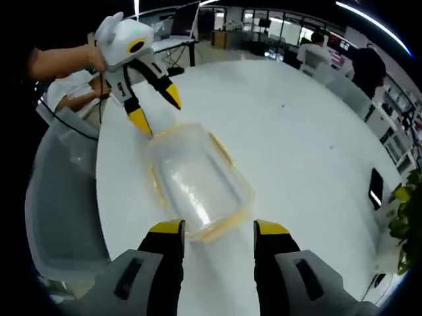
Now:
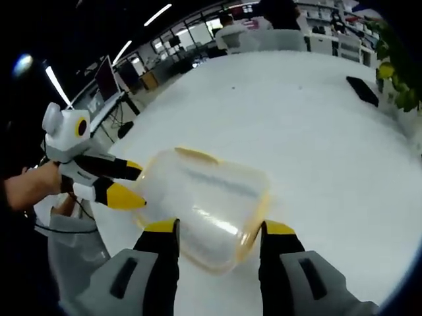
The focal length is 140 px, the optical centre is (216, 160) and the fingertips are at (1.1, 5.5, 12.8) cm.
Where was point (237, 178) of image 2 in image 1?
[237, 182]
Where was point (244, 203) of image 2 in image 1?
[226, 205]
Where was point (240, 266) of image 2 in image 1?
[200, 241]
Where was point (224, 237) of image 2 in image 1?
[196, 221]
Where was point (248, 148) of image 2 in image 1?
[260, 165]
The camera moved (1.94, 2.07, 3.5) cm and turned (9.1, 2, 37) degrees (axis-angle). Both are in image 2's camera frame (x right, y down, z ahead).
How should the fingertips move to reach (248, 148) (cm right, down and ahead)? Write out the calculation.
Same point in image 1: (260, 165)
Lens distortion: too large to triangulate
Estimated depth ≈ 24.1 cm
Right of the camera ≈ 5.7 cm
Down from the camera ≈ -2.1 cm
From the fingertips = (right, down, depth) - fingertips = (5.7, -2.1, 24.1) - (1.1, 5.5, 12.8) = (4.6, -7.6, 11.3) cm
Between the fingers? no
